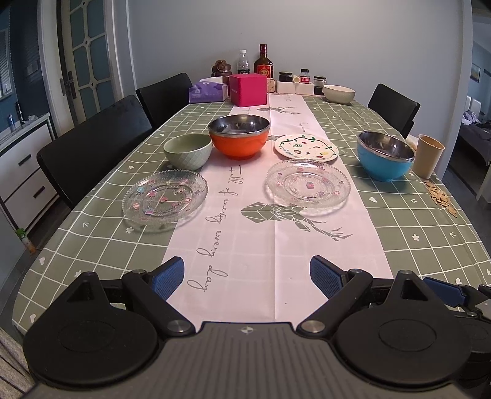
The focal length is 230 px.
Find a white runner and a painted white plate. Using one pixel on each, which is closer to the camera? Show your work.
White runner: pixel (246, 261), depth ≈ 27.6 cm
Painted white plate: pixel (292, 146), depth ≈ 51.8 cm
Comparison: 27.6 < 51.8
Closer: white runner
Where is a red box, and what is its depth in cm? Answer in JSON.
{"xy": [248, 87], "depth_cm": 77.8}
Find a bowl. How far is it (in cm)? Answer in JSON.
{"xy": [386, 157], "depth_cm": 35.4}
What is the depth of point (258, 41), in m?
0.953
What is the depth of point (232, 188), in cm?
39.8
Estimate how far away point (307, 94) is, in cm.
101.9
